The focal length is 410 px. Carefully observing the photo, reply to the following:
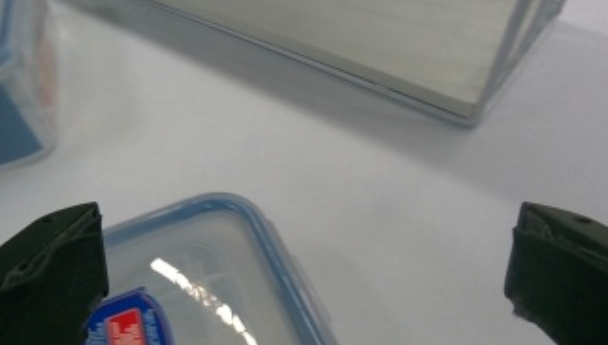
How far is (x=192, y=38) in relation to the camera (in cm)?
32.0

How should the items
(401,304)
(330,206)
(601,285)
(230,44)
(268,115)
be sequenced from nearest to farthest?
1. (601,285)
2. (401,304)
3. (330,206)
4. (268,115)
5. (230,44)

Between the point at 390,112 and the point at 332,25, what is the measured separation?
0.292 feet

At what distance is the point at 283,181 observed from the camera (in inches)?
8.60

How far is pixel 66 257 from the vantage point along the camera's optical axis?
0.07m

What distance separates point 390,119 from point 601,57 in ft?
0.51

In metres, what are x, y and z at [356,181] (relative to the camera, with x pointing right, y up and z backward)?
(0.027, -0.005, -0.218)

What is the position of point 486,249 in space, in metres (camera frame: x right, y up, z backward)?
(0.082, -0.035, -0.190)

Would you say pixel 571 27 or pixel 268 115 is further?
pixel 571 27

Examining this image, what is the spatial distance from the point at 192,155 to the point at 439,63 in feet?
0.53

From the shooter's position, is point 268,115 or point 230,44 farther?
point 230,44

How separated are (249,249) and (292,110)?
0.340 feet

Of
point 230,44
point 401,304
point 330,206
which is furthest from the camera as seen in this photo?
point 230,44

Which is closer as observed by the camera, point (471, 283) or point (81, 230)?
point (81, 230)

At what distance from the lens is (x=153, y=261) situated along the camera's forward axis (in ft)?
0.61

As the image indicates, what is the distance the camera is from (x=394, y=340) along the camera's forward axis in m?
0.16

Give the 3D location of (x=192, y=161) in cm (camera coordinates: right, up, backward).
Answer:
(-6.4, 0.6, -23.0)

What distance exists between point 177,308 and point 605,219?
0.20 meters

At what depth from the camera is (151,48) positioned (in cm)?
31.4

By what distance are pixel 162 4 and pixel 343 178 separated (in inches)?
9.71

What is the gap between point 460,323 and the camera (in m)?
0.17

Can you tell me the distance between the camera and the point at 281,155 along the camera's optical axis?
0.23m

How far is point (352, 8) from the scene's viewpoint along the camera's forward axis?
12.53 inches
